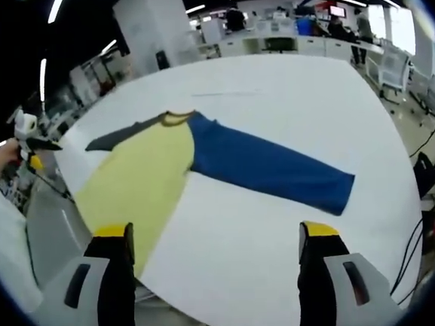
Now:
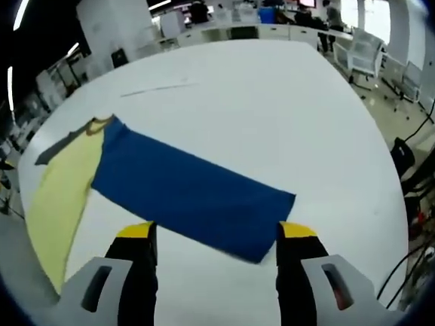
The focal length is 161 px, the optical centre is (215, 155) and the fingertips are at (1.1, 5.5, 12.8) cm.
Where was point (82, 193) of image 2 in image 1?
[180, 175]
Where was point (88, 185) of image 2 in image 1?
[187, 168]
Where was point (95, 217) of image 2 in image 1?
[202, 195]
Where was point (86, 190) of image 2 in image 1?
[185, 173]
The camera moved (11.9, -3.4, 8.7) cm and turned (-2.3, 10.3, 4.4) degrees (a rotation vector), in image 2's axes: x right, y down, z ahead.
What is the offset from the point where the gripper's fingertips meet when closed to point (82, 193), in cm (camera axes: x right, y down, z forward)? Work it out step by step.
Same point in image 1: (180, 175)
Lens distortion: too large to triangulate
Depth ≈ 21.2 cm
Right of the camera ≈ -24.5 cm
Down from the camera ≈ 7.2 cm
Offset = (right, down, depth) - fingertips = (-24.5, 7.2, 21.2) - (1.1, 5.5, 12.8) = (-25.6, 1.7, 8.4) cm
Between the fingers? no
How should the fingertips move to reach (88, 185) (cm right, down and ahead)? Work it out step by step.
Same point in image 1: (187, 168)
Lens distortion: too large to triangulate
Depth ≈ 21.9 cm
Right of the camera ≈ -23.1 cm
Down from the camera ≈ 5.6 cm
Offset = (right, down, depth) - fingertips = (-23.1, 5.6, 21.9) - (1.1, 5.5, 12.8) = (-24.2, 0.1, 9.1) cm
Between the fingers? no
